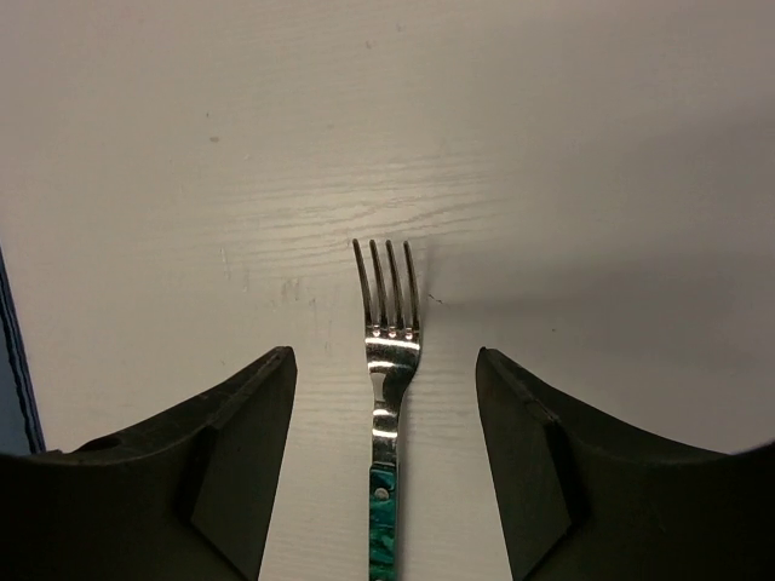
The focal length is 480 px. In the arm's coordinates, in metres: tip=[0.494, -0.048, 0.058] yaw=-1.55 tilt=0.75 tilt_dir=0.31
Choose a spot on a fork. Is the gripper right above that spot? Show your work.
Fork: pixel (391, 339)
Where the gripper would land: (417, 322)
Offset right in the image ≈ -0.010 m
Offset up in the image ≈ -0.008 m
Image right, in the arm's axes = (cos(yaw), sin(yaw)) = (cos(-1.55), sin(-1.55)) = (0.021, -1.000)
Image up, in the arm's axes = (-sin(yaw), cos(yaw)) = (1.000, 0.021)
Move = offset right * image right + offset up * image up = -0.010 * (0.021, -1.000) + (-0.008) * (1.000, 0.021) = (-0.008, 0.010) m
New position = tip + move = (0.494, -0.048) + (-0.008, 0.010) = (0.486, -0.038) m
Distance to move = sqrt((-0.008)^2 + 0.010^2) = 0.013 m
Lined up (within 0.02 m)? 0.013 < 0.02, so yes
